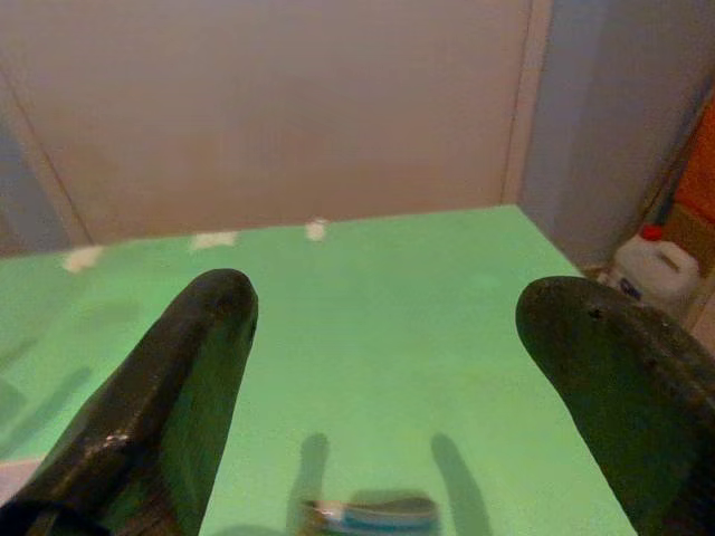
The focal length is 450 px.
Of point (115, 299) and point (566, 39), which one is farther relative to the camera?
point (566, 39)

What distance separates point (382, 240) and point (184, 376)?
41.2 centimetres

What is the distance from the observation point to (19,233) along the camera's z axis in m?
0.888

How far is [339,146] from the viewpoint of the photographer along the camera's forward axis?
84.2cm

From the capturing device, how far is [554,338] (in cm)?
8.9

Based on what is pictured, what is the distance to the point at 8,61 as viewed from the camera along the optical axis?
0.726m

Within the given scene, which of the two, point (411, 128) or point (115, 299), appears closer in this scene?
point (115, 299)

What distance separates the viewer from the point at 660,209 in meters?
0.929

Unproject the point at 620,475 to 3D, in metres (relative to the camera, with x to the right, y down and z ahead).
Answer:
(0.045, 0.036, 0.076)

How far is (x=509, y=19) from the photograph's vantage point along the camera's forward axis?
75.3 centimetres

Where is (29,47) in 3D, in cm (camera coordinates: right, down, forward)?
(-52.4, -34.6, 71.7)

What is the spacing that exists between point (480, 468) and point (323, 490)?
8.9 centimetres

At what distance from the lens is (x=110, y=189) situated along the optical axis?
85.9 centimetres

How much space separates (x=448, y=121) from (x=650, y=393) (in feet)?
2.724

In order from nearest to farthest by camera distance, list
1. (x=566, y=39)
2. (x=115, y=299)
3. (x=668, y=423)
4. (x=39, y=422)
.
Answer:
1. (x=668, y=423)
2. (x=39, y=422)
3. (x=115, y=299)
4. (x=566, y=39)

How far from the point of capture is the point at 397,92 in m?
0.799

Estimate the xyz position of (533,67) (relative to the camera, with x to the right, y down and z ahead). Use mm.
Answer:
(313, -348, 792)

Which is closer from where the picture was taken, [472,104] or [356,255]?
[356,255]

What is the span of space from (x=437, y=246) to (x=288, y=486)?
11.05 inches

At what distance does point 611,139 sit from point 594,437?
3.142 feet

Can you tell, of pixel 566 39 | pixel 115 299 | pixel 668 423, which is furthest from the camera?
pixel 566 39

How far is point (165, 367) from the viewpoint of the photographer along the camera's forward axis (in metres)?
0.063

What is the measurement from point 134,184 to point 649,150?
1017 millimetres
